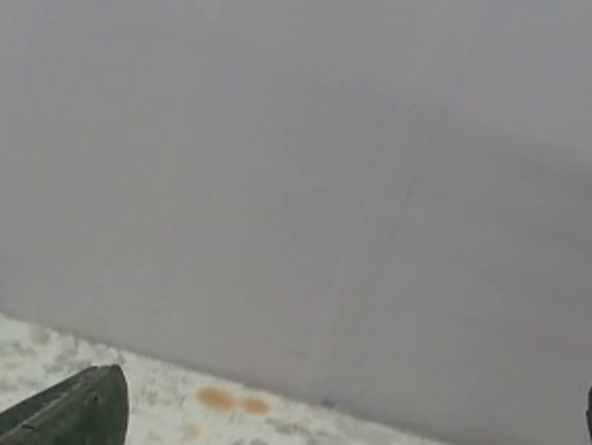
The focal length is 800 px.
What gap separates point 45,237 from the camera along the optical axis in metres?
0.81

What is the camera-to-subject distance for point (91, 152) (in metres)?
0.78

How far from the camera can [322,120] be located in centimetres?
75.6

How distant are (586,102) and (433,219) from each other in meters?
0.18

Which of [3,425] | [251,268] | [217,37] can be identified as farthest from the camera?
[251,268]

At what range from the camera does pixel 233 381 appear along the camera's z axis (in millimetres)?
841

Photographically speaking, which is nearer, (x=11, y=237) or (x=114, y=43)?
(x=114, y=43)

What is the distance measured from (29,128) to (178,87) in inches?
5.78

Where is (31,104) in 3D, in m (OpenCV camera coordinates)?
(-0.242, -0.107, 0.764)

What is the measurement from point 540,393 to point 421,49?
387 mm

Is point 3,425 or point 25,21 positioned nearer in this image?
point 3,425

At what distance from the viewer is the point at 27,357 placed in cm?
77.1

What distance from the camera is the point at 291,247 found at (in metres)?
0.80

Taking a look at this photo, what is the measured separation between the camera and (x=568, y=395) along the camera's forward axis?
32.74 inches

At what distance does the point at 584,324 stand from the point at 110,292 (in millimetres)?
493

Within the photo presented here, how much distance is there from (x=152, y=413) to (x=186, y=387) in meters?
0.07

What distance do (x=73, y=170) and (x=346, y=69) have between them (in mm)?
277

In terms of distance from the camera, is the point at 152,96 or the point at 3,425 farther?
the point at 152,96

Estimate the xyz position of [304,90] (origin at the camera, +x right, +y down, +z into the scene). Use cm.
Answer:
(0.9, -12.1, 74.8)

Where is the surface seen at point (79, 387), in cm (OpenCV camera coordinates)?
(-3.6, 2.8, 13.4)

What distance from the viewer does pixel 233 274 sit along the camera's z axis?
0.81 metres

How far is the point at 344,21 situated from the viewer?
0.73 metres

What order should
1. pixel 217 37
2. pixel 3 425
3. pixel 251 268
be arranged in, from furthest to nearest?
pixel 251 268
pixel 217 37
pixel 3 425
